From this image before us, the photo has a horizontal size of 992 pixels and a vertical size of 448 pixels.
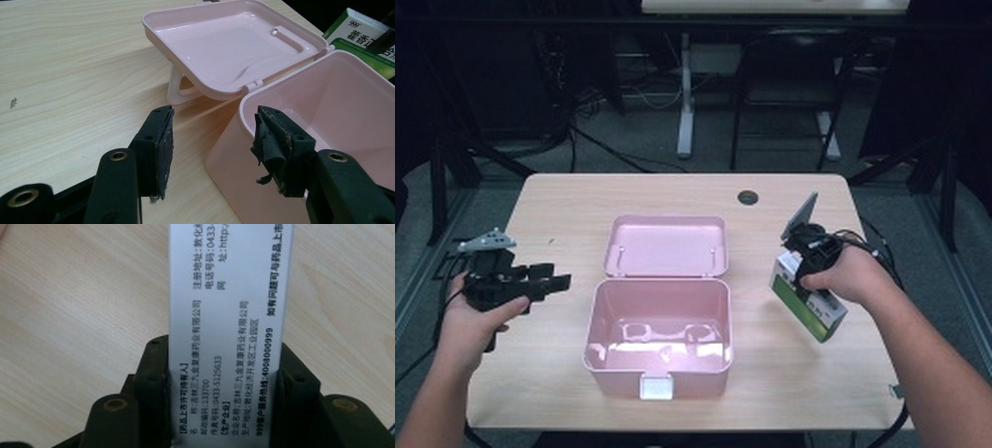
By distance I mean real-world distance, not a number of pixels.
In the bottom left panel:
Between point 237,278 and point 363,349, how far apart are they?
0.632 feet

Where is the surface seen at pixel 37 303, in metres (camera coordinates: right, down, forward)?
(-0.115, -0.023, 0.202)

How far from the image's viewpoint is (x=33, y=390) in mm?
217

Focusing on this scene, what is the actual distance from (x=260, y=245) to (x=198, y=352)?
32 mm

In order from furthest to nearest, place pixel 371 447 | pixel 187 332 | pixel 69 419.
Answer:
pixel 69 419
pixel 187 332
pixel 371 447

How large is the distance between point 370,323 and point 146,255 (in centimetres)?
17.3

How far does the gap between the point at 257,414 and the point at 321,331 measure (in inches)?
6.21

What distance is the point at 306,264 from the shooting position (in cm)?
20.5

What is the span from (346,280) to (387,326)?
5.0 cm

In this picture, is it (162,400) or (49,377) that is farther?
(49,377)

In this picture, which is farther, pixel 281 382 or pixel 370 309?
pixel 370 309

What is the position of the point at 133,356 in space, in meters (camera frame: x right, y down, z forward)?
(-0.048, 0.015, 0.215)

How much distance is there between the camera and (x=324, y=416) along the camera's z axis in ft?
0.22

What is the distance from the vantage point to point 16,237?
19.0 cm

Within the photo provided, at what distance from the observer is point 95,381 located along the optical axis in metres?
0.22

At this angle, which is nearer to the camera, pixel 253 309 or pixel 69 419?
pixel 253 309

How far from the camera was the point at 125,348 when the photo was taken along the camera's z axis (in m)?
0.21

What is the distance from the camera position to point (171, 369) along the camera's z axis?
81mm

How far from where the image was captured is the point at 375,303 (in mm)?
215

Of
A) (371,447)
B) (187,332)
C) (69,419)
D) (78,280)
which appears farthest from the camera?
(69,419)

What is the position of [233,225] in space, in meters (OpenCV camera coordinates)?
(0.009, -0.027, 0.071)

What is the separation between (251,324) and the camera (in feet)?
0.25

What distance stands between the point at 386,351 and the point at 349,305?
1.96 inches
